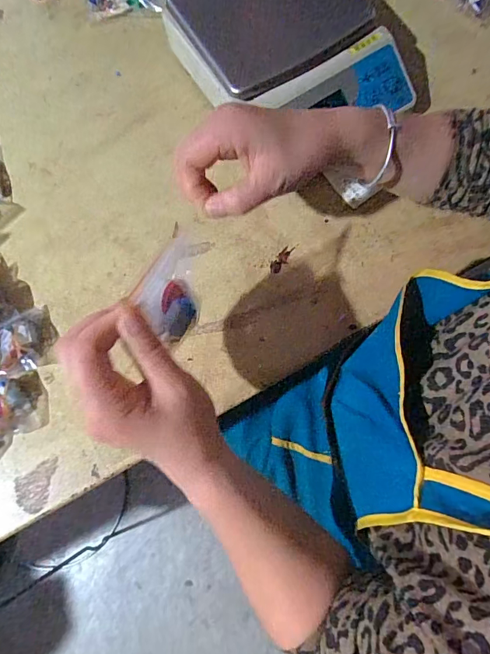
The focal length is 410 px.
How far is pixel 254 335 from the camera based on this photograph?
430mm

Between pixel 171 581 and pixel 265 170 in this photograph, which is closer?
pixel 265 170

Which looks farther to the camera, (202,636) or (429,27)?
(202,636)

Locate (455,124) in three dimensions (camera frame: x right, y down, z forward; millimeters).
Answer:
(187, -180, 355)

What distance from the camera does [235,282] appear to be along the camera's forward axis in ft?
1.455

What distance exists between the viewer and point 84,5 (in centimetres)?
53.0

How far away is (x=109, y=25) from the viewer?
527mm

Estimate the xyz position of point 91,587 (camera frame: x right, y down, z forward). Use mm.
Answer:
(-371, 632, 1032)

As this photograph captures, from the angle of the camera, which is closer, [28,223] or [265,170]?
[265,170]

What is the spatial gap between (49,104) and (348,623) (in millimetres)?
601

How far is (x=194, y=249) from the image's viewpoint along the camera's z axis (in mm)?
455

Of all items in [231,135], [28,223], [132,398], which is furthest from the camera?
[28,223]

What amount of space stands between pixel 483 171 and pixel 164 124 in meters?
0.352

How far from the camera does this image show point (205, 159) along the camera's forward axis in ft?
0.986

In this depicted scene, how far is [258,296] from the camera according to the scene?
0.436 m

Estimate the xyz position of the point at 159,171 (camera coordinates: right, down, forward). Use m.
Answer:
(-0.098, -0.180, 0.477)

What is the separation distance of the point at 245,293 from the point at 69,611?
3.304 feet

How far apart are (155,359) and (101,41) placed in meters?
0.475

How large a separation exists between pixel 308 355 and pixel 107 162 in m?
0.323

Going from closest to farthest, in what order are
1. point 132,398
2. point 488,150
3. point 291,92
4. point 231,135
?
1. point 132,398
2. point 231,135
3. point 488,150
4. point 291,92

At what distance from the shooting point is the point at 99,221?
46.3cm

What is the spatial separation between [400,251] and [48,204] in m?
0.395

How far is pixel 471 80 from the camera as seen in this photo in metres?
0.489
